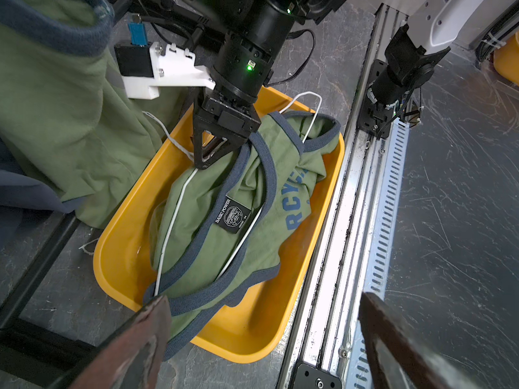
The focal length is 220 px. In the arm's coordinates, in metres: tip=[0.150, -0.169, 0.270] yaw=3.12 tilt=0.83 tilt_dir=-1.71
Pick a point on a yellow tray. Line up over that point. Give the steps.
Yellow tray: pixel (243, 333)
Where the gripper would land: (243, 285)
Offset right in the picture ~ 0.005 m
Offset up in the picture ~ -0.060 m
Picture right, in the arm's axes = (cos(yaw), sin(yaw)) = (cos(3.12), sin(3.12)) = (-1.000, 0.022)
Picture up, in the arm's axes = (-sin(yaw), cos(yaw)) = (-0.022, -1.000)
Move = offset right * picture right + offset up * picture up = 0.005 * (-1.000, 0.022) + (-0.060) * (-0.022, -1.000) = (-0.004, 0.060) m
Goal = tip + move = (0.150, -0.169) + (-0.004, 0.060) = (0.146, -0.109) m
Length of the move = sqrt((-0.004)**2 + 0.060**2) = 0.060 m
Already lined up (within 0.02 m)? 0.060 >= 0.02, so no
